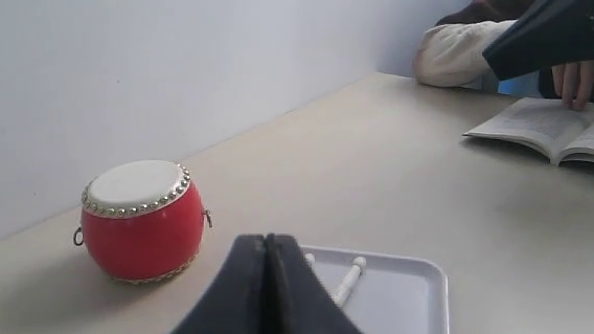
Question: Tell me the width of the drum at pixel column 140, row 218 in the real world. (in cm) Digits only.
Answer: 13.4

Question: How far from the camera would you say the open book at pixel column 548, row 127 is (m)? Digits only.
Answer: 0.773

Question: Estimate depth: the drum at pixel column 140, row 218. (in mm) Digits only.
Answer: 534

